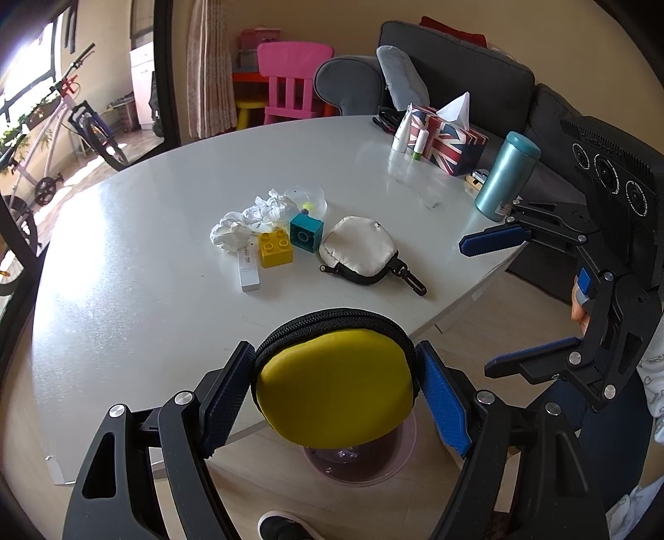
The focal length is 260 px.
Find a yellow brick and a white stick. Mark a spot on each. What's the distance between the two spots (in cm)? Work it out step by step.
Yellow brick: pixel (274, 248), depth ≈ 25.1 cm
White stick: pixel (248, 270), depth ≈ 24.3 cm
Difference in the image plane ≈ 3.4 cm
Depth difference = 25.1 - 24.3 = 0.8 cm
Total distance = √(difference in the image plane² + depth difference²) = √(3.4² + 0.8²) = 3.5 cm
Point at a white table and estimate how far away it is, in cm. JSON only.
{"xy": [124, 249], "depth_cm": 24.8}
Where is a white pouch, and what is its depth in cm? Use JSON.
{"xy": [358, 249], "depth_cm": 26.7}
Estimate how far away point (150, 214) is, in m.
0.29
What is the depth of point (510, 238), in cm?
15.8
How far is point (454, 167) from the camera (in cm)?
43.7
